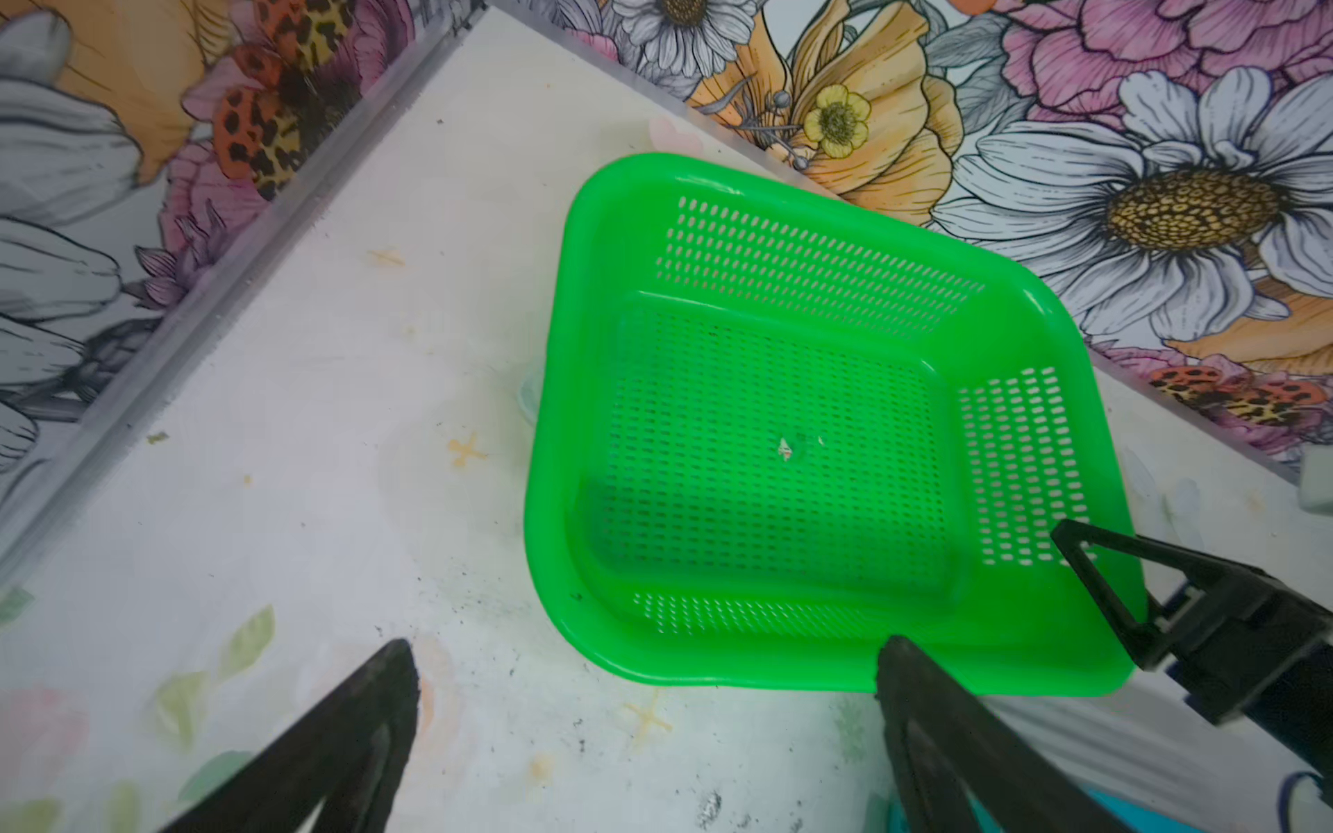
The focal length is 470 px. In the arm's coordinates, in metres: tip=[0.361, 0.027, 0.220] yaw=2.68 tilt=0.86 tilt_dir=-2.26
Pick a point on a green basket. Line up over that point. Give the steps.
Green basket: pixel (826, 441)
Where the gripper would land: (578, 632)
Error right in the image ≈ 0.199 m
Error up in the image ≈ 0.118 m
Image right, in the arm's axes = (cos(yaw), sin(yaw)) = (cos(2.68), sin(2.68)) = (-0.895, 0.445)
Image up, in the arm's axes = (-sin(yaw), cos(yaw)) = (-0.445, -0.895)
Move = error right × image right + error up × image up = 0.199 × (-0.895, 0.445) + 0.118 × (-0.445, -0.895) = (-0.231, -0.017) m
Target = tip + move = (0.361, 0.027) + (-0.231, -0.017) = (0.130, 0.010) m
Distance to move = √((-0.231)² + (-0.017)²) = 0.232 m
Lined up before the move (within 0.02 m)? 0.232 ≥ 0.02, so no
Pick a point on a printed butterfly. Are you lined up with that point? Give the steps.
Printed butterfly: pixel (271, 125)
Where the gripper would land: (578, 632)
Error right in the image ≈ -0.212 m
Error up in the image ≈ 0.291 m
Image right, in the arm's axes = (cos(yaw), sin(yaw)) = (cos(2.68), sin(2.68)) = (-0.895, 0.445)
Image up, in the arm's axes = (-sin(yaw), cos(yaw)) = (-0.445, -0.895)
Move = error right × image right + error up × image up = -0.212 × (-0.895, 0.445) + 0.291 × (-0.445, -0.895) = (0.060, -0.355) m
Target = tip + move = (0.361, 0.027) + (0.060, -0.355) = (0.421, -0.328) m
Distance to move = √(0.060² + (-0.355)²) = 0.360 m
Lined up (within 0.02 m)? 0.360 ≥ 0.02, so no
